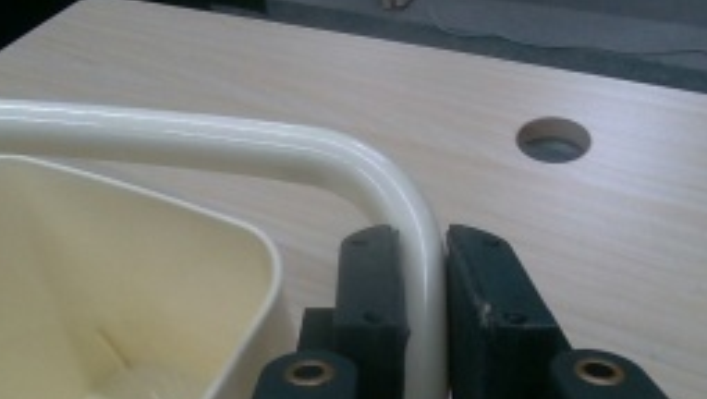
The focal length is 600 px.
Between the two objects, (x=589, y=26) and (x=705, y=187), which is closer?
(x=705, y=187)

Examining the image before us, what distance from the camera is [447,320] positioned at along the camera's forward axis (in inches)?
3.61

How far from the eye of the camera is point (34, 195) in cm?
23.8

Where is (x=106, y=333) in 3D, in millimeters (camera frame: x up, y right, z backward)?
(-68, -123, -300)

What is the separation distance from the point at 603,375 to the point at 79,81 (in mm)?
576

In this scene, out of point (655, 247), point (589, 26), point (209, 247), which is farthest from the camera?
point (589, 26)

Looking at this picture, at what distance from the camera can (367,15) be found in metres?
1.869

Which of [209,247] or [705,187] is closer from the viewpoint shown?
[209,247]

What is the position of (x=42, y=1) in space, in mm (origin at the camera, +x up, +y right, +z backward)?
(430, -675, -1346)

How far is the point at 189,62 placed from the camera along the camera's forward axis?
1.822ft

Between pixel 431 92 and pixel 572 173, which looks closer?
pixel 572 173

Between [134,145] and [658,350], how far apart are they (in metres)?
0.274

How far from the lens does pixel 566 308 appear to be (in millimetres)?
317

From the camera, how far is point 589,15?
5.694 ft

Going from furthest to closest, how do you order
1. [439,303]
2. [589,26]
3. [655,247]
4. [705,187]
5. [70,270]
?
[589,26] > [705,187] > [655,247] > [70,270] > [439,303]

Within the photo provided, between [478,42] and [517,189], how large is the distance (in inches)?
55.33

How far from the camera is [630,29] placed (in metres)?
1.668

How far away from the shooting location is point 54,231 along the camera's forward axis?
0.250 m

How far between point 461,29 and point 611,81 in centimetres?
136.7

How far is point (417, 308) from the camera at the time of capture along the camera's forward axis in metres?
0.092

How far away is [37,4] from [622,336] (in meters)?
1.406

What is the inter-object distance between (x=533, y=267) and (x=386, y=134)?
0.510 ft

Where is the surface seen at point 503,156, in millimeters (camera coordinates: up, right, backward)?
(29, 102, -409)
